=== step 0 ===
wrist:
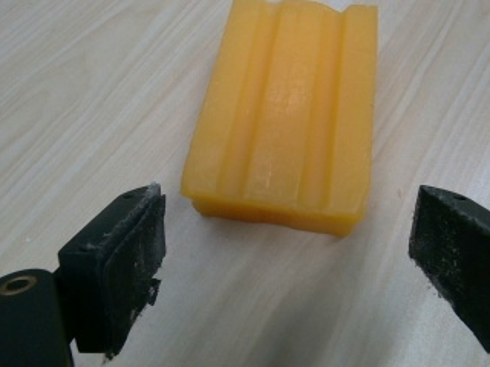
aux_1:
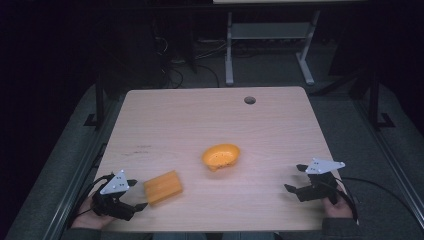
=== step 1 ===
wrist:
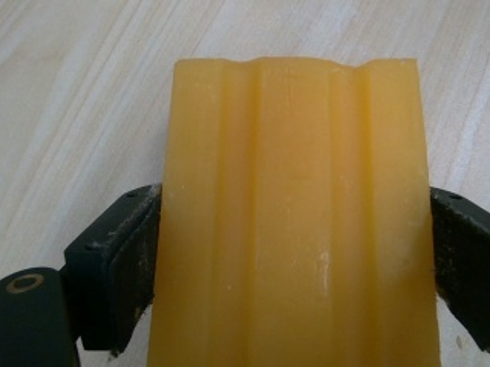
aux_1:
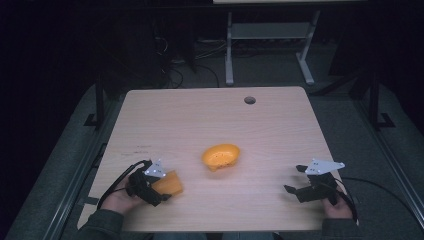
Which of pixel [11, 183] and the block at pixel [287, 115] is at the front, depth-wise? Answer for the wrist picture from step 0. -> The block at pixel [287, 115]
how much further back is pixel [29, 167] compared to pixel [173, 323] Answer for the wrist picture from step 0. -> 37 mm
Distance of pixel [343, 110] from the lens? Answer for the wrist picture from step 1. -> 92 mm
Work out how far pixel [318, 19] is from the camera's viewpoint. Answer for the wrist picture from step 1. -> 132 mm
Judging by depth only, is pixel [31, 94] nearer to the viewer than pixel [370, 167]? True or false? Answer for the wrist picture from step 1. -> False
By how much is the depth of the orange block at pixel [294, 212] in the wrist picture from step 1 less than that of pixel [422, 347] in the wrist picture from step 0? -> 51 mm
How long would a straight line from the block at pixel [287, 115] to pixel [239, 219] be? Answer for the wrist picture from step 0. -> 50 mm
